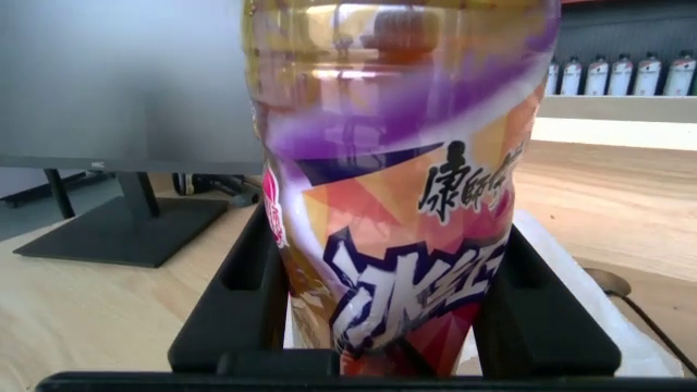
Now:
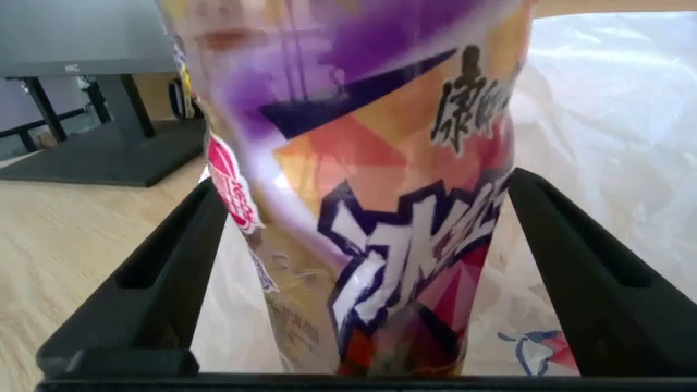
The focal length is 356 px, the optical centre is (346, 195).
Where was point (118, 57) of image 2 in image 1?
[136, 153]
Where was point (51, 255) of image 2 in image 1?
[77, 334]
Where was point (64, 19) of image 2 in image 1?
[94, 121]
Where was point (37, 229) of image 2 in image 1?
[62, 308]
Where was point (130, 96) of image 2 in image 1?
[142, 183]
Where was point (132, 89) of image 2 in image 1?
[144, 178]
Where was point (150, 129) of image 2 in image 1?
[157, 209]
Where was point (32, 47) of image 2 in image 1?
[63, 143]
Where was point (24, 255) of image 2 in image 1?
[53, 333]
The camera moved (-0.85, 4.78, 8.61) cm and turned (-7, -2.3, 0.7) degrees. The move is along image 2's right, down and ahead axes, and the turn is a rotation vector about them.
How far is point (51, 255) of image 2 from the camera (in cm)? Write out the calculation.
Match in image 1: (77, 334)
Lens distortion: small
Corrected for the turn = (77, 334) rotated by (7, 2.3, -0.7) degrees = (110, 286)
Parallax in x = 110 - 51 = 59 px
Pixels from centre = 110 - 346 = -236 px
Depth = (focal length * move right - pixels from centre * move ahead) / parallax = (356 * (-0.85) - (-236) * 8.61) / 59 = (-302.6 - (-2031.96)) / 59 = 1729.36 / 59 = 29.3 cm
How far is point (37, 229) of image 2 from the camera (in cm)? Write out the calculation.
Match in image 1: (62, 308)
Lens distortion: small
Corrected for the turn = (62, 308) rotated by (7, 2.3, -0.7) degrees = (94, 262)
Parallax in x = 94 - 37 = 57 px
Pixels from centre = 94 - 346 = -252 px
Depth = (focal length * move right - pixels from centre * move ahead) / parallax = (356 * (-0.85) - (-252) * 8.61) / 57 = (-302.6 - (-2169.72)) / 57 = 1867.12 / 57 = 32.8 cm
